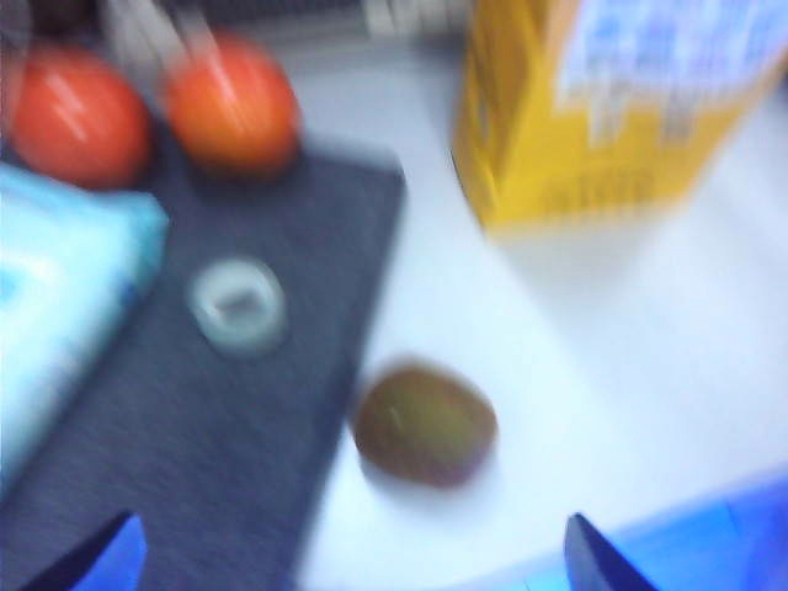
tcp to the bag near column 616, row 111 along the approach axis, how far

24.8 cm.

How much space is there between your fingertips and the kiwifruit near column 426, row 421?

16.3 cm.

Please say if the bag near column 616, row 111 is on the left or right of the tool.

Right.

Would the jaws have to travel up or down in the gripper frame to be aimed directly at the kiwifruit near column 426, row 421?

Down.

